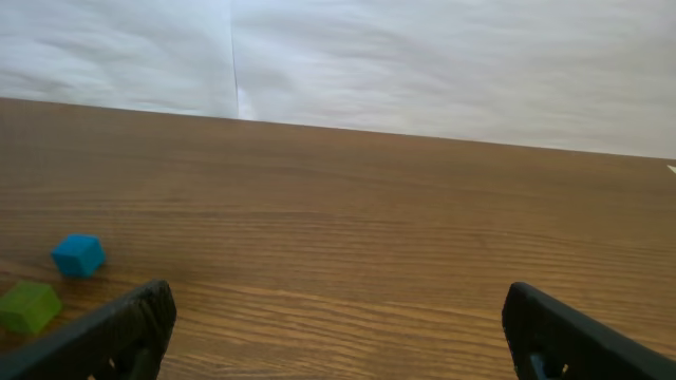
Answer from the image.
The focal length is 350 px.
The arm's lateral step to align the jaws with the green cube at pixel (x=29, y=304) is 23.0 cm left.
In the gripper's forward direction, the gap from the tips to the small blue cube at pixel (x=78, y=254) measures 16.1 cm.
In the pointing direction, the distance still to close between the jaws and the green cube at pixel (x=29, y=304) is 10.8 cm.
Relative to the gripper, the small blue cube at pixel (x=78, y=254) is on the left.
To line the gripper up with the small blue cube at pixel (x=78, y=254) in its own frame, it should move 22.8 cm left and 11.5 cm down.
